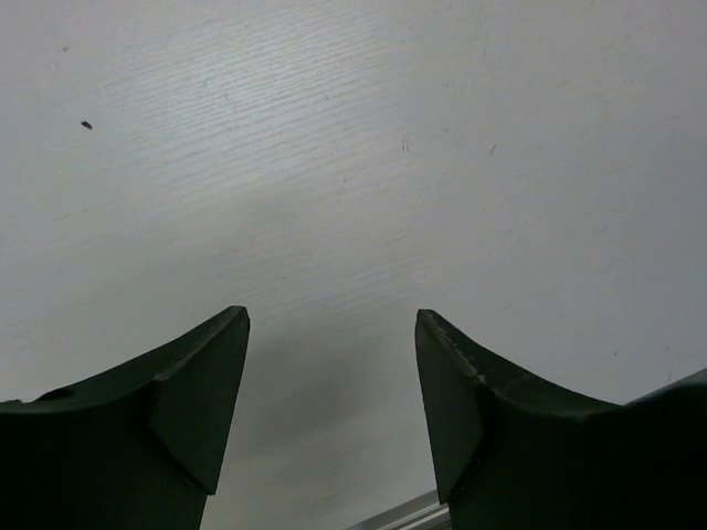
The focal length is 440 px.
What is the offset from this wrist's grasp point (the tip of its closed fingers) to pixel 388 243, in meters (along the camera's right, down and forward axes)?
(0.029, -0.031, 0.089)

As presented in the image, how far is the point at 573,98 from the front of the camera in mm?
247

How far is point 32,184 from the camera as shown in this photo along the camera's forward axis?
204mm

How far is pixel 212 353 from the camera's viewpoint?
0.115 meters

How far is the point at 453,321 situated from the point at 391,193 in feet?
0.270

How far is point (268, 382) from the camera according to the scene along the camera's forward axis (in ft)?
0.776

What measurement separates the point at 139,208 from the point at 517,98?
21.1 centimetres

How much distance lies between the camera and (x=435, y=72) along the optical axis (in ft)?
0.759

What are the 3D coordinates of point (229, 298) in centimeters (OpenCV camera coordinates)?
(-6.1, 1.5, 22.7)

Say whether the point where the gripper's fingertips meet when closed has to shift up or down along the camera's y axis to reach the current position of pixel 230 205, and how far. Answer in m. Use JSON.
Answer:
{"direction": "up", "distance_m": 0.049}

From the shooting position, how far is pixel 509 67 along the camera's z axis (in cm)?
23.8

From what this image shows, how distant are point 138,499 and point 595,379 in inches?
11.08

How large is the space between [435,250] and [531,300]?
7.0cm

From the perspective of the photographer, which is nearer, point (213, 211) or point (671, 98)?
point (213, 211)

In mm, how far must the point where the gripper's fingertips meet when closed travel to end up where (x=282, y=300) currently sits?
87

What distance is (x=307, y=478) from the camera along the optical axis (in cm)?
24.8

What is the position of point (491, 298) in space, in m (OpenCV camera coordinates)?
(0.085, 0.017, 0.254)

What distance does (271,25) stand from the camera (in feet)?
0.706

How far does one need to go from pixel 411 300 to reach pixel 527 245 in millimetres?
77

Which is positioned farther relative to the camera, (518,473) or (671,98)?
(671,98)

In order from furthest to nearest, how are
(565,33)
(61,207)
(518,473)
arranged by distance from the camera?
1. (565,33)
2. (61,207)
3. (518,473)

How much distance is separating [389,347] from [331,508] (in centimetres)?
10.2

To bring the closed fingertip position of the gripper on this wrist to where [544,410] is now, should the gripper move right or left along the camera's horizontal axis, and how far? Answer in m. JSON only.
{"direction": "right", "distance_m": 0.034}

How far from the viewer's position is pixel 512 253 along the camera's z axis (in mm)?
252

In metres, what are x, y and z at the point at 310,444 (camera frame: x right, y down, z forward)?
(-0.019, 0.100, 0.246)

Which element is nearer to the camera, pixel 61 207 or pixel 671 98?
pixel 61 207

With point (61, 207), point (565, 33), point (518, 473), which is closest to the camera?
point (518, 473)
